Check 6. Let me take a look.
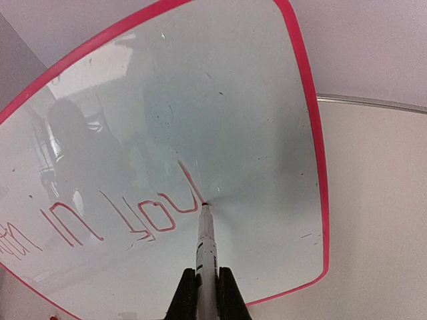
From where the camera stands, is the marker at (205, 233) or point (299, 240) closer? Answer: Closer: the marker at (205, 233)
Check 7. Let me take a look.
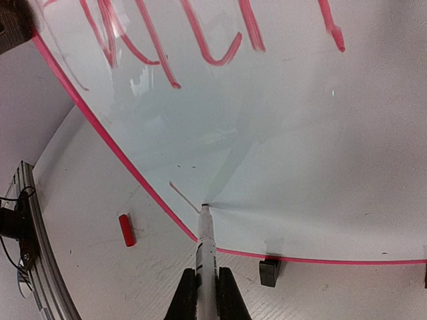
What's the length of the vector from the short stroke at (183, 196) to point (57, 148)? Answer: Approximately 47.4 cm.
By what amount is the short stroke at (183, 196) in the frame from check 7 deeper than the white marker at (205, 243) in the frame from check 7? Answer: Estimated 3.4 cm.
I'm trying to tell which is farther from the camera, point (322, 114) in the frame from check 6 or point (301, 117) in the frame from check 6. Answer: Point (322, 114) in the frame from check 6, I'd say.
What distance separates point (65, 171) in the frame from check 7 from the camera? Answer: The camera is 40.8 cm from point (65, 171) in the frame from check 7.
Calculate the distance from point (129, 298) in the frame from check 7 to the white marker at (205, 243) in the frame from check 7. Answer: approx 21.4 cm
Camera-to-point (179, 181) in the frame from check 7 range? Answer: I'd say 12.9 cm.
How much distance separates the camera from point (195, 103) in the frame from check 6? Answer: Roughly 11.0 cm from the viewpoint.
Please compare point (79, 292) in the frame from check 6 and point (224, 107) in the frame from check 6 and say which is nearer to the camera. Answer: Point (224, 107) in the frame from check 6, it seems.
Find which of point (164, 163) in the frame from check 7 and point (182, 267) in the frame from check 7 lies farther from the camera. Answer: Point (182, 267) in the frame from check 7 is deeper.
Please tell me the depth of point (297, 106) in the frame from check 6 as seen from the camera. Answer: Depth: 11.5 cm.
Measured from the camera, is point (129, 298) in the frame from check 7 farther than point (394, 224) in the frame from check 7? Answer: yes
